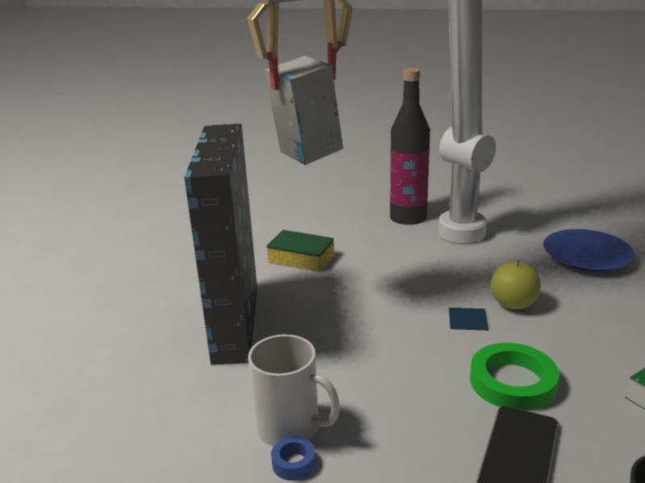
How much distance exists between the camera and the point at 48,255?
130.3 cm

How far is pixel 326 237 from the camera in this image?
1246 mm

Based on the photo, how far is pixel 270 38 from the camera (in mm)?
896

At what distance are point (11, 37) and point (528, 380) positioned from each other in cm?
328.8

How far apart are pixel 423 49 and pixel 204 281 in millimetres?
2129

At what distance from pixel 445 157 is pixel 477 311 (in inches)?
12.42

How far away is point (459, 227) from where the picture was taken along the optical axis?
1267mm

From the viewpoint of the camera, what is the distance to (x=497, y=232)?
51.96 inches

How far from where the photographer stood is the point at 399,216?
4.462 feet

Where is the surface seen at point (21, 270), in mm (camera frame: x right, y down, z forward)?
(-556, 53, 1256)

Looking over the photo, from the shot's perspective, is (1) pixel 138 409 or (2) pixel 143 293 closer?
(1) pixel 138 409

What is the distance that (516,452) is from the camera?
80.0cm

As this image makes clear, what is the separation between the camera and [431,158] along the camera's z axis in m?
1.682

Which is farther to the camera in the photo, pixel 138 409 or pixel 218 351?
pixel 218 351

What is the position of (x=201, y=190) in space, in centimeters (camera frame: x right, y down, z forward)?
(-15.2, -6.4, 85.6)

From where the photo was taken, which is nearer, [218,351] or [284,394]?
[284,394]

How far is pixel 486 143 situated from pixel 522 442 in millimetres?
572
